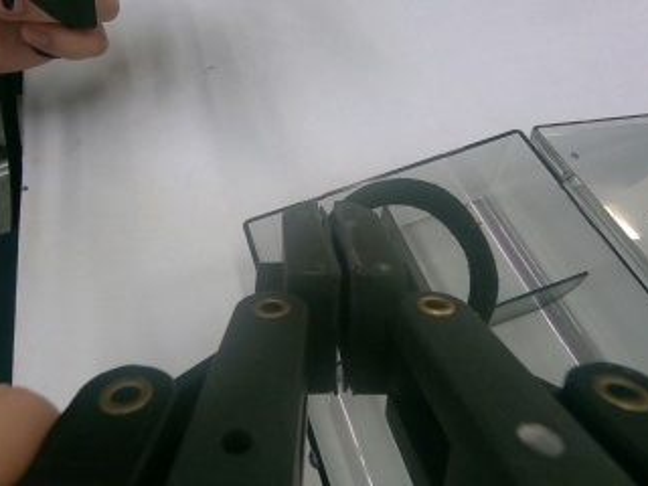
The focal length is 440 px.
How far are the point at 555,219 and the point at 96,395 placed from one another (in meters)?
0.214

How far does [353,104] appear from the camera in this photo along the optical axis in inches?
10.42

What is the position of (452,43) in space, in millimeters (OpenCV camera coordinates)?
(81, -126, 283)

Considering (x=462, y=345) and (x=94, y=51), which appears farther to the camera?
(x=94, y=51)

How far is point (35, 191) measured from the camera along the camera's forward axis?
0.252 metres

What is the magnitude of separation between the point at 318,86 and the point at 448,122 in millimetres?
82

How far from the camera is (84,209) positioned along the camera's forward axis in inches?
9.51

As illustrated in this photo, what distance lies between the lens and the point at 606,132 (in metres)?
0.240

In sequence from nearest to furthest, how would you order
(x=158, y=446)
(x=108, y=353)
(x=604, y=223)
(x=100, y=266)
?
(x=158, y=446), (x=604, y=223), (x=108, y=353), (x=100, y=266)

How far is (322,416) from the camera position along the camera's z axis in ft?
0.585

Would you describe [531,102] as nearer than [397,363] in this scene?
No

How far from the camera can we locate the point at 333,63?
0.931ft

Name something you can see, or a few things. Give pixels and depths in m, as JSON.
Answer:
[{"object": "box", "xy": [576, 304], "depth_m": 0.195}]

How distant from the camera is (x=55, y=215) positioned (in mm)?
241

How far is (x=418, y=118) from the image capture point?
255 mm

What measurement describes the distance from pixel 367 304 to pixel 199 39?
0.295 meters

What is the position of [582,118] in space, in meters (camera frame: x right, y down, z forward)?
(0.139, -0.067, 0.246)

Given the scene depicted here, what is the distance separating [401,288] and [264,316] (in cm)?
2.5
